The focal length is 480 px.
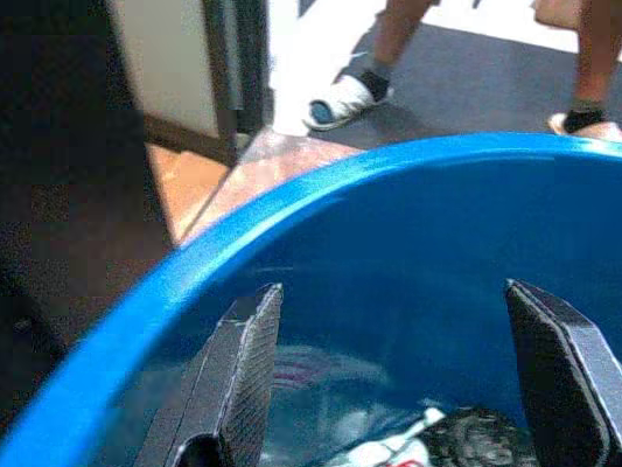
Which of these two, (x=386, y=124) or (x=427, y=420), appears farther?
(x=386, y=124)

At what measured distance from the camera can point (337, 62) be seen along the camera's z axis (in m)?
1.310

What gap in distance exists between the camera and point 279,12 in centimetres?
99.1

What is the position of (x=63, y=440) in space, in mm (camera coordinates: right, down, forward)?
(-46, 39, 91)

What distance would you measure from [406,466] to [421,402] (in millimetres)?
37

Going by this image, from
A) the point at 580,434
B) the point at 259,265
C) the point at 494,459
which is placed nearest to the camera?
the point at 580,434

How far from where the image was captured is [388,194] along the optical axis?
0.164 metres

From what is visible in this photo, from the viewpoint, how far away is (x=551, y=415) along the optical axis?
0.081 meters

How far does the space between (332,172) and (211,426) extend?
0.337 feet

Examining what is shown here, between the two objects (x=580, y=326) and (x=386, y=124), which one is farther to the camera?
(x=386, y=124)

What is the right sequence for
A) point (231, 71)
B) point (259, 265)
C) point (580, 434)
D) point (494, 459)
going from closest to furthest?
point (580, 434)
point (259, 265)
point (494, 459)
point (231, 71)

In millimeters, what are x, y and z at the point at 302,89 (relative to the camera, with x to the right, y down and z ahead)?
(-20, -360, 1197)

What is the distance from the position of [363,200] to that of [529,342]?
78 millimetres

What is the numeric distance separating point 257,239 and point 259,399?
0.054m

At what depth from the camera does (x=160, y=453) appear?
0.066 m

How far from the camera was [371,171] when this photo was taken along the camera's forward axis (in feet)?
0.513

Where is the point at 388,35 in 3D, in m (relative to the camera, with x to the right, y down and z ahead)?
(0.167, -0.428, 1.026)

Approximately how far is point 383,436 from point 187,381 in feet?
0.801

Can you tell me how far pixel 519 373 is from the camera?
99mm

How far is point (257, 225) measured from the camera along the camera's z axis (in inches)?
5.30

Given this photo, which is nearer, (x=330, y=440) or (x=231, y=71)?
(x=330, y=440)

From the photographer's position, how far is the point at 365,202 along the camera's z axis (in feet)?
0.526

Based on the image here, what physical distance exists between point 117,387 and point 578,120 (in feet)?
3.885
